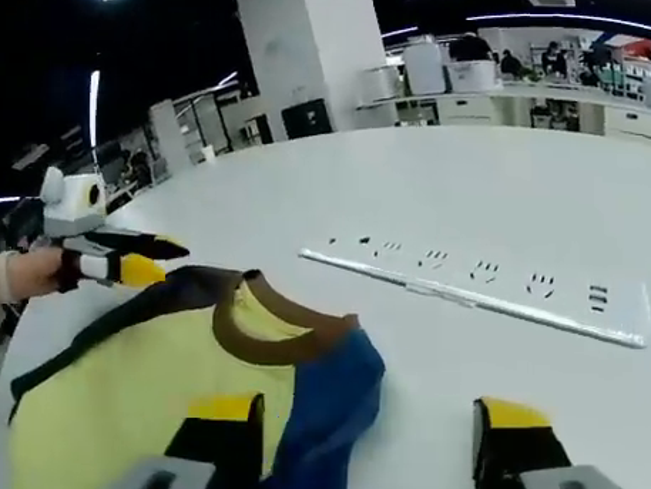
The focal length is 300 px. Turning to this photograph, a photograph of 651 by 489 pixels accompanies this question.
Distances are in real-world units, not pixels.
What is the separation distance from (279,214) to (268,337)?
23.7 centimetres

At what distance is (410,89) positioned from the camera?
1.967 m

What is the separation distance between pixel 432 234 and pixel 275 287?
5.66 inches

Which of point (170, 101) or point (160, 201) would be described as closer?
point (160, 201)

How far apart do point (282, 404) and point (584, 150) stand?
554 mm

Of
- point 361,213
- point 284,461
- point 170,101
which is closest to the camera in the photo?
point 284,461

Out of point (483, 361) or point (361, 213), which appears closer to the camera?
point (483, 361)

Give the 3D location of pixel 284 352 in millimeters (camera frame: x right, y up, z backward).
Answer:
(-27, -66, -176)

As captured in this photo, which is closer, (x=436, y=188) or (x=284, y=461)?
(x=284, y=461)

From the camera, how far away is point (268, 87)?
278.5 cm

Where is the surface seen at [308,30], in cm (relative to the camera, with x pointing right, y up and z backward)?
(-21.2, 187.9, -215.9)

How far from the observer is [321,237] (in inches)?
12.20

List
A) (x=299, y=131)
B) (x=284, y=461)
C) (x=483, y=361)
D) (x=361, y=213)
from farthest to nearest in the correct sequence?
(x=299, y=131) → (x=361, y=213) → (x=483, y=361) → (x=284, y=461)

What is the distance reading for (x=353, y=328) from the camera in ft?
0.564

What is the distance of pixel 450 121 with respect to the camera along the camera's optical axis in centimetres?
181.4

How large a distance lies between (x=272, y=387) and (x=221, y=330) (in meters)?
0.078

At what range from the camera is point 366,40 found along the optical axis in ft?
8.264

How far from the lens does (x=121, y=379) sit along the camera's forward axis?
18.9 cm

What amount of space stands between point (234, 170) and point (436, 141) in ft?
1.991

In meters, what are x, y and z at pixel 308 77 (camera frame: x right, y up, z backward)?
(-0.192, 1.498, -2.410)

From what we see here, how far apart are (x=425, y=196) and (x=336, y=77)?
2.502 m

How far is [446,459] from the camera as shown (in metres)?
0.095

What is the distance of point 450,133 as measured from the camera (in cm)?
59.3
